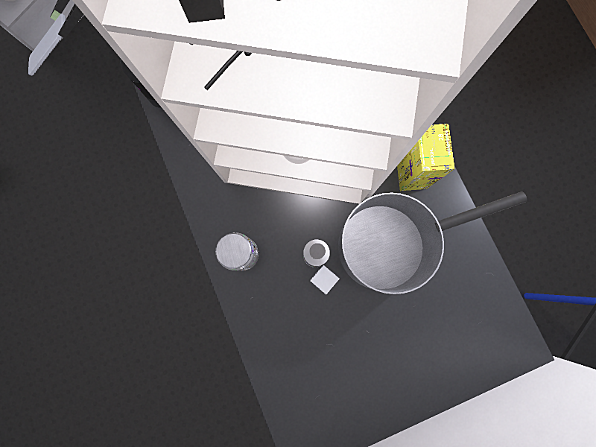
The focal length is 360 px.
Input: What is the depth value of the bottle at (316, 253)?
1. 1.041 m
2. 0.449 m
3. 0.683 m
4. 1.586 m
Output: 3. 0.683 m
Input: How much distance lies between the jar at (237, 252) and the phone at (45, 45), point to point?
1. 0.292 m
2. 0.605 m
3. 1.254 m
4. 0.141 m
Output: 2. 0.605 m
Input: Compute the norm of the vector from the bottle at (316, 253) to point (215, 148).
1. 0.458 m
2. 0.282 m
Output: 2. 0.282 m
